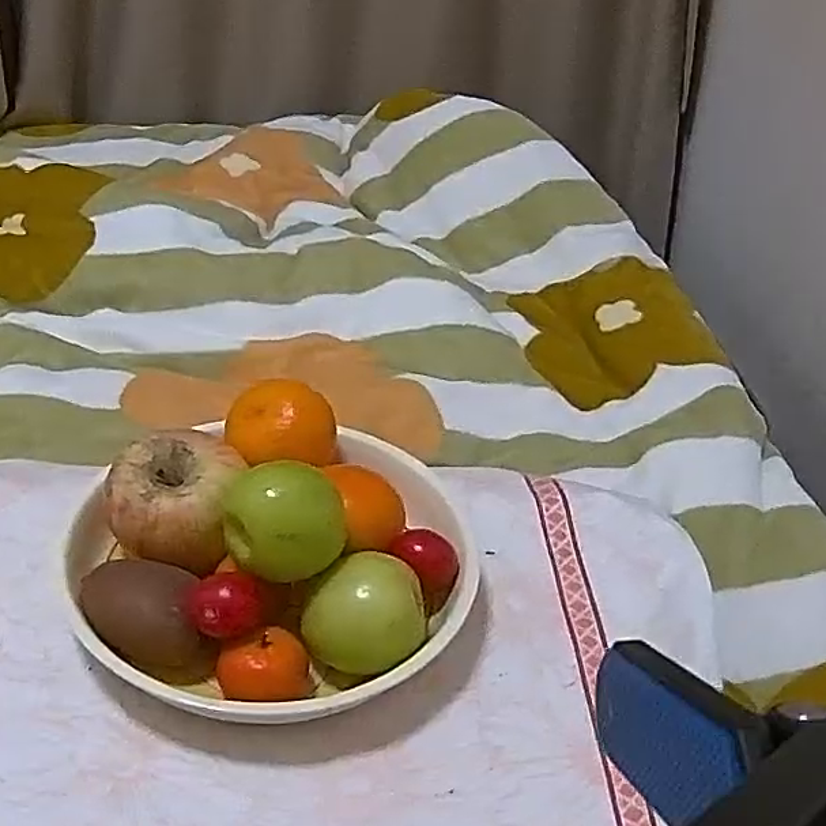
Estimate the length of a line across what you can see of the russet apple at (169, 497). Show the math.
Physical size ≈ 6.4 cm
Edge pixels: (152, 561), (188, 432)
Apparent size = √((188 − 152)² + (561 − 432)²) = 134 px
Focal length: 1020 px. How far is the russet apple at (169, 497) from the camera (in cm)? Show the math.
Depth = focal length × physical size / apparent size = 1020 × 6.4 / 134 = 48.7 cm
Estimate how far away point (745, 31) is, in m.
1.234
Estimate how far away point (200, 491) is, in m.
0.460
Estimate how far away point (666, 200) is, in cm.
152.7
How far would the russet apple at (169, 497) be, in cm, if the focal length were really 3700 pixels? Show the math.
Depth = focal length × physical size / apparent size = 3700 × 6.4 / 134 = 176.7 cm
